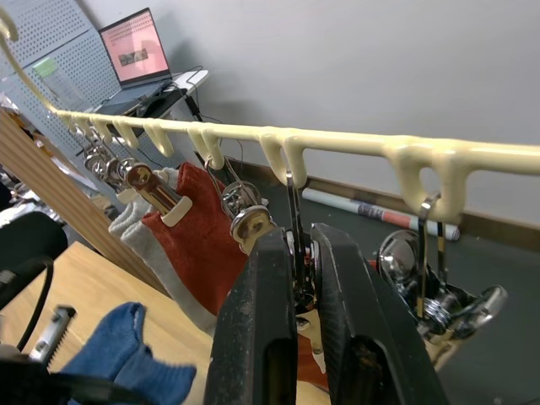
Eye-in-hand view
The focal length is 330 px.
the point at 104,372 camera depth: 357 mm
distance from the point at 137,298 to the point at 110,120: 320 mm
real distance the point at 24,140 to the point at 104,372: 307 mm
